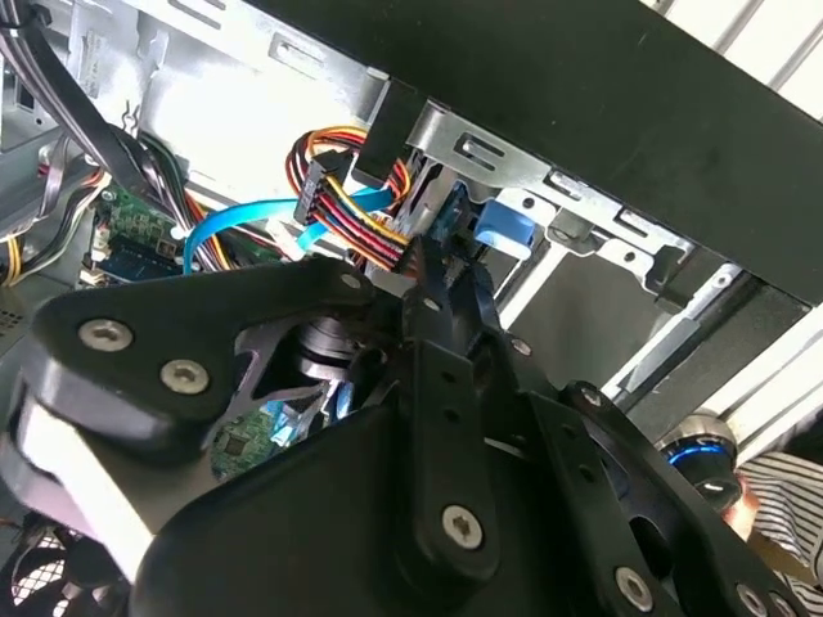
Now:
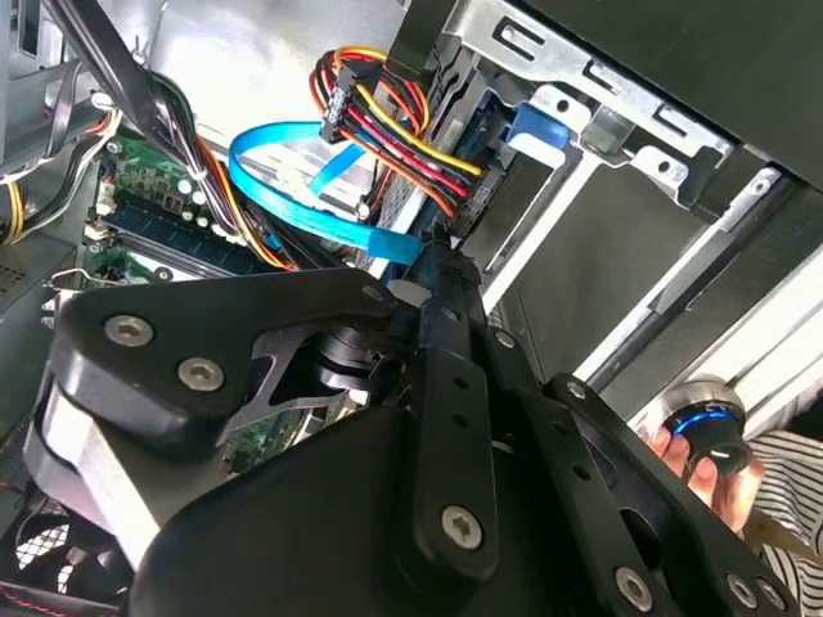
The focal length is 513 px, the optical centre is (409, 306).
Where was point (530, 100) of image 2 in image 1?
[496, 198]
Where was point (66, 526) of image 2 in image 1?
[62, 560]
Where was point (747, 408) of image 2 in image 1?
[740, 440]
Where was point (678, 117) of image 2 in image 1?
[638, 220]
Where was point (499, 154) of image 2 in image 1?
[467, 243]
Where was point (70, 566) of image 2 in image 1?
[65, 600]
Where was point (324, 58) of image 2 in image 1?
[299, 142]
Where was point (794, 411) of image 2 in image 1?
[793, 432]
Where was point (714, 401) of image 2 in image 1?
[705, 435]
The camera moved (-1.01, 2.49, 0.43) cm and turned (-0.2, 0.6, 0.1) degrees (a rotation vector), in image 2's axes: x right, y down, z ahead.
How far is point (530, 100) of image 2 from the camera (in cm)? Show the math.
Same point in image 1: (496, 198)
Lens distortion: small
Without the rotation = (496, 198) rotated by (0.2, -0.6, -0.1) degrees = (490, 196)
Parallax in y = 196 - 100 = 96 px
Pixels from centre = 196 - 306 = -110 px
Depth = (focal length * move down - pixels from centre * move ahead) / parallax = (513 * 2.49 - (-110) * 0.43) / 96 = (1277.37 - (-47.3)) / 96 = 1324.67 / 96 = 13.8 cm
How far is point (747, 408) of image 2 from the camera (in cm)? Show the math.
Same point in image 1: (740, 440)
Lens distortion: small
Without the rotation = (740, 440) rotated by (0.2, -0.6, -0.1) degrees = (732, 437)
Parallax in y = 437 - 408 = 29 px
Pixels from centre = 437 - 306 = 131 px
Depth = (focal length * move down - pixels from centre * move ahead) / parallax = (513 * 2.49 - 131 * 0.43) / 29 = (1277.37 - 56.33) / 29 = 1221.04 / 29 = 42.1 cm
